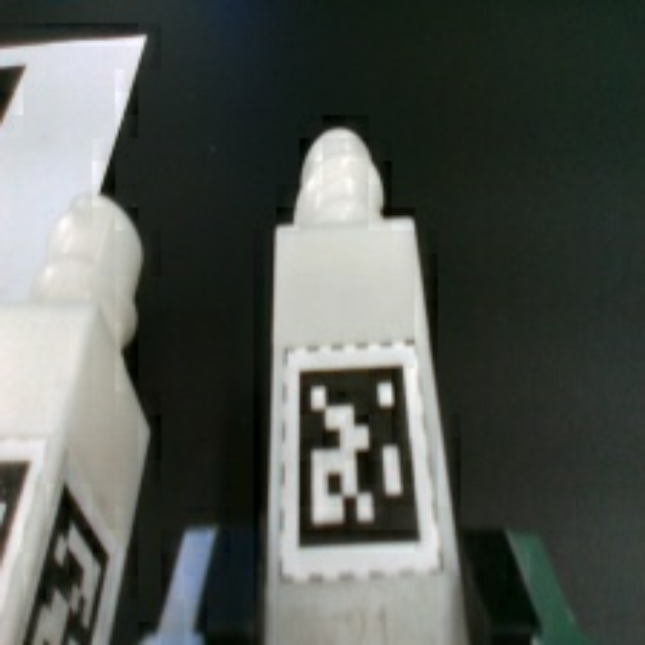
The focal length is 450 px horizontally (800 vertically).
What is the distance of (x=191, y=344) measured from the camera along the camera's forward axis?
13.0 centimetres

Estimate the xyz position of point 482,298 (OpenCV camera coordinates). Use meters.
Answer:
(0.044, -0.003, 0.129)

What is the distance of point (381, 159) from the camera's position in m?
0.15

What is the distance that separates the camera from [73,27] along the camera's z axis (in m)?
0.20

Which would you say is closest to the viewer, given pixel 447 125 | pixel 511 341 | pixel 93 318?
pixel 93 318

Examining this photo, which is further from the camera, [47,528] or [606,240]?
[606,240]

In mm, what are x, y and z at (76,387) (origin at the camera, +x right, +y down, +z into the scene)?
(-49, 8, 89)

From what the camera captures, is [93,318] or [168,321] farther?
[168,321]

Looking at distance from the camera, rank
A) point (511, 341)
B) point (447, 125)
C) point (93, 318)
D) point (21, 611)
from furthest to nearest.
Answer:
1. point (447, 125)
2. point (511, 341)
3. point (93, 318)
4. point (21, 611)

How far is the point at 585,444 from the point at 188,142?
0.14 meters

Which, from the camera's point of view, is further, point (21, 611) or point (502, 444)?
point (502, 444)

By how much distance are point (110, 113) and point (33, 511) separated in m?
0.12

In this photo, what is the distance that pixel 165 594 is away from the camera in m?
0.10

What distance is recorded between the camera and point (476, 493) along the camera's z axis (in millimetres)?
108

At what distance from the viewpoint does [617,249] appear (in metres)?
0.13

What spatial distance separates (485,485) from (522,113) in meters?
0.08

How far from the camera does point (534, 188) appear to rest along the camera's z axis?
14.4 centimetres

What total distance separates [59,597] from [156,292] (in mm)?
65

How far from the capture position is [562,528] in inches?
4.08

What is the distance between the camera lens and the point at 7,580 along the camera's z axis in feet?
0.24

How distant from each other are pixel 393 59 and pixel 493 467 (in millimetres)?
101

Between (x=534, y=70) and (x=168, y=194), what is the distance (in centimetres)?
13.2

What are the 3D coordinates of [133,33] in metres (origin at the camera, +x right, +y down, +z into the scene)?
(-0.082, -0.068, 0.194)
